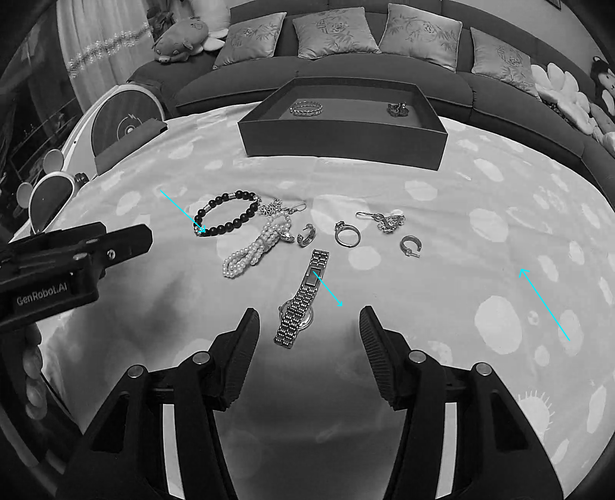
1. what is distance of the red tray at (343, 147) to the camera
About 245 mm.
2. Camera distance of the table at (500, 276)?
About 146 mm.
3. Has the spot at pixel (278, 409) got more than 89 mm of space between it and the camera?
Yes.
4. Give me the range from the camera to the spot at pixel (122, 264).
About 197 mm.
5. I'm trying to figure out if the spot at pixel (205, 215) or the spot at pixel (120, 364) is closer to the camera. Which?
The spot at pixel (120, 364).
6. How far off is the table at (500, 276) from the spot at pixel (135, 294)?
About 319 mm.
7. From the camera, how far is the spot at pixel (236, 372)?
About 77 mm.
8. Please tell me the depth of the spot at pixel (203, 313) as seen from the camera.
About 159 mm.
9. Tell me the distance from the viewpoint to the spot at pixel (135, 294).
About 173 mm.
